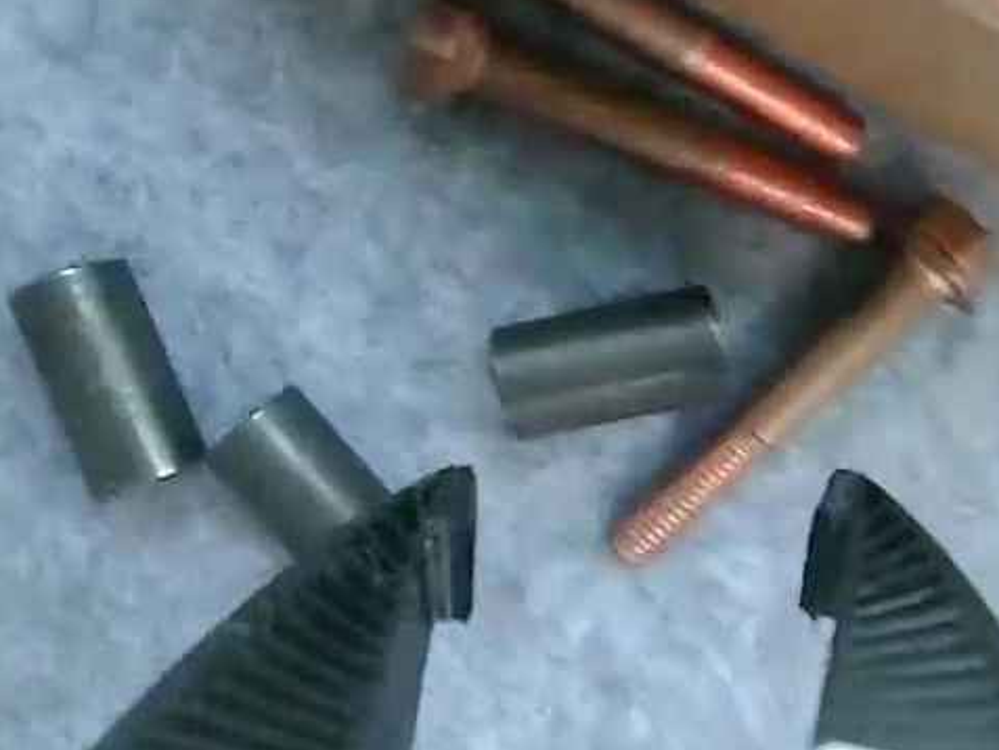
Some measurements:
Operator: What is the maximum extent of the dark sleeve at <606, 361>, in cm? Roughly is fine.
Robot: 3 centimetres
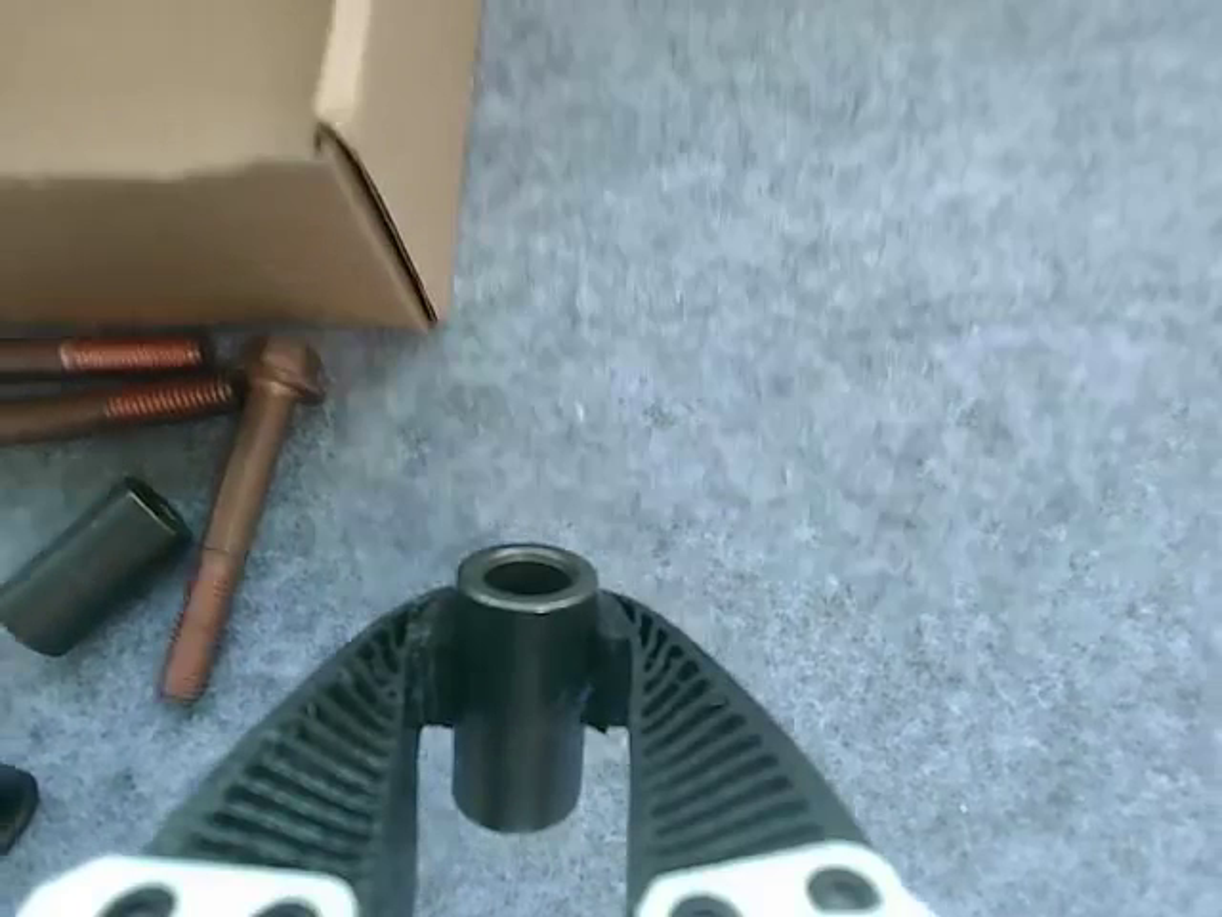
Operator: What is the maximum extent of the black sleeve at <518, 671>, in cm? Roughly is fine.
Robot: 4 centimetres
